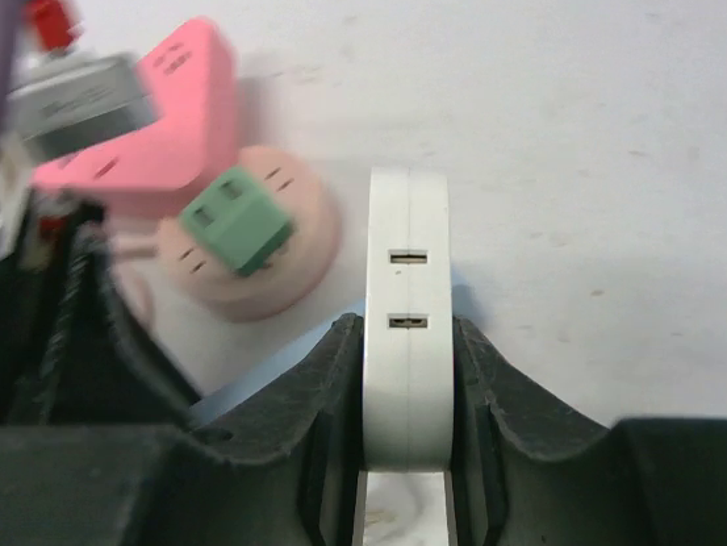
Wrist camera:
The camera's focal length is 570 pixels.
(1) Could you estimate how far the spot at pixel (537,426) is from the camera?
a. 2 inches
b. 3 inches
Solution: b
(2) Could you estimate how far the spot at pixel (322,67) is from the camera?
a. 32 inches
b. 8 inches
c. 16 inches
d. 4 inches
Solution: c
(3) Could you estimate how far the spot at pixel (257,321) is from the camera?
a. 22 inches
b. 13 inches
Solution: b
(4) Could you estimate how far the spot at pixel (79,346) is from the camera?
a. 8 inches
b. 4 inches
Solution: a
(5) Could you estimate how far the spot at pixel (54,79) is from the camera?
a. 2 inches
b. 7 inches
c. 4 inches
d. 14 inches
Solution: b
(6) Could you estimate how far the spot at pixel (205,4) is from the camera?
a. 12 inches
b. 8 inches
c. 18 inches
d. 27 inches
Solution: c
